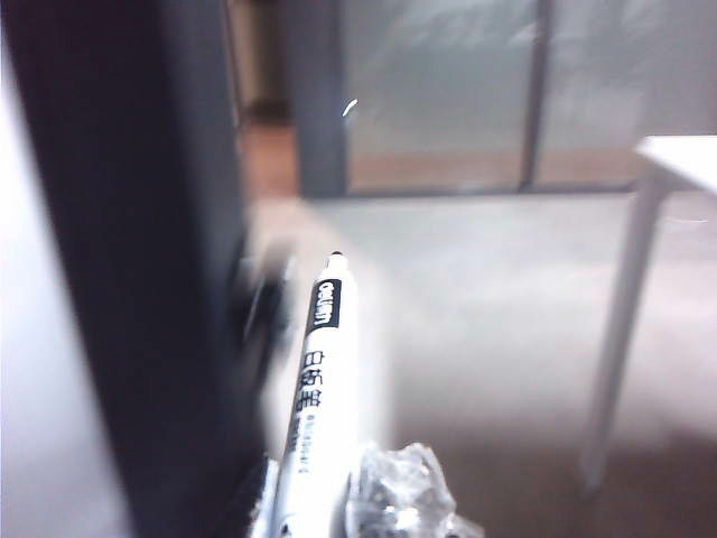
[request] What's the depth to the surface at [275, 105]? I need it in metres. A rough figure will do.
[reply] 3.0
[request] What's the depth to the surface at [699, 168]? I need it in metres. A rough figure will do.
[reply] 0.7
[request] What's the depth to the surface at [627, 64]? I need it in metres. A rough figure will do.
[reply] 2.7
